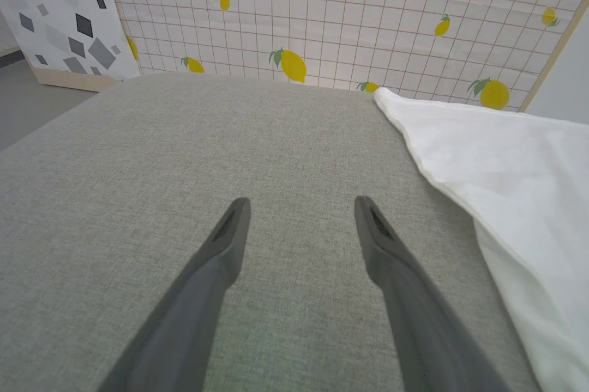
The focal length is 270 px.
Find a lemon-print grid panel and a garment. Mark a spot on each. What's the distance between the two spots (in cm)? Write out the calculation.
Lemon-print grid panel: at (327, 37), depth: about 75.3 cm
Garment: at (545, 190), depth: about 19.7 cm
Difference across the image: about 43.7 cm
Depth difference = 75.3 - 19.7 = 55.6 cm
Distance = sqrt(difference across the image^2 + depth difference^2) = sqrt(43.7^2 + 55.6^2) = 70.7 cm
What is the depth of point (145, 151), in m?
0.232
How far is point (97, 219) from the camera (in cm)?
17.5
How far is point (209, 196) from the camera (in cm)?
19.2
